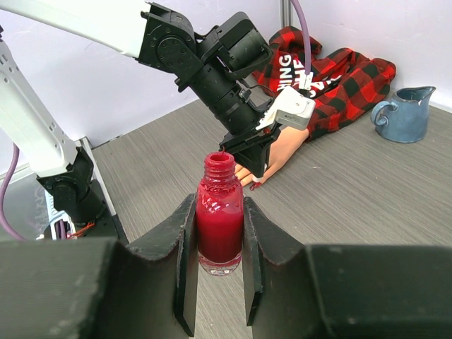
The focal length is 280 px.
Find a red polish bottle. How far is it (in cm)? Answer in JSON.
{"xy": [220, 191], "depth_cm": 10.9}
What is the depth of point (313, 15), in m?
0.821
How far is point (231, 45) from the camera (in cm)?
35.1
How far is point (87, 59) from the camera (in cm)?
67.8
